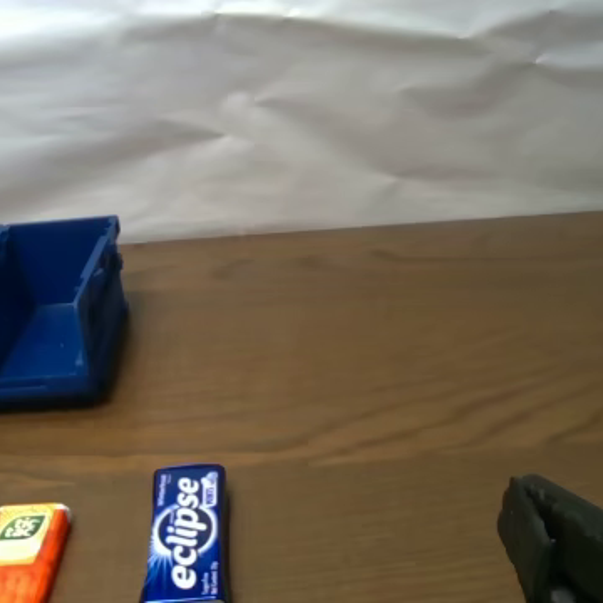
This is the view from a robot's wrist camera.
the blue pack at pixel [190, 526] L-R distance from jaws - 1.3 inches to the left
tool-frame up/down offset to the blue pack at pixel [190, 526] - 5.7 inches down
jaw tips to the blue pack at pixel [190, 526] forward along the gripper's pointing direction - 4.3 inches
